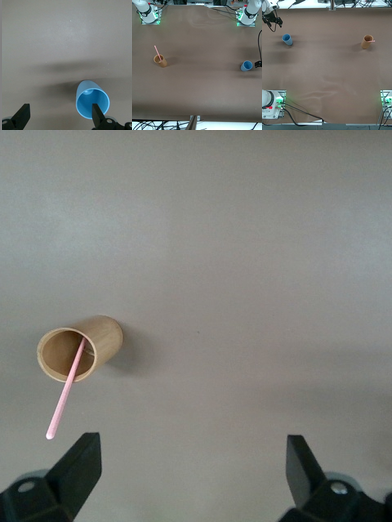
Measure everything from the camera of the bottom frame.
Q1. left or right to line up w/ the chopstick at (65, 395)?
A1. Easy: left.

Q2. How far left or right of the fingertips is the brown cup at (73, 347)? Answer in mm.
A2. Should be 222 millimetres left.

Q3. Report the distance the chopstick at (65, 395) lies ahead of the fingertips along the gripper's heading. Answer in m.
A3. 0.243 metres forward.

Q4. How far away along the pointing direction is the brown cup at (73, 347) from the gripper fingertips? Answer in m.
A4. About 0.357 metres along the axis.

